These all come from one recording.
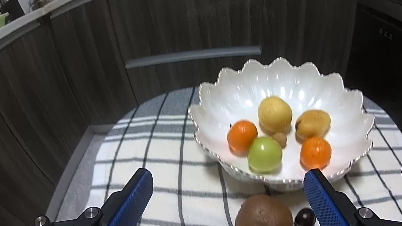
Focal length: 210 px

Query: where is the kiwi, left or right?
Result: Right.
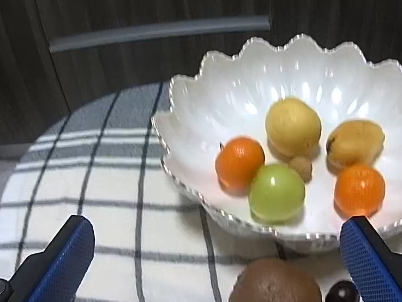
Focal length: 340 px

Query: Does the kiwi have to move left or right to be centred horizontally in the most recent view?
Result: Left.
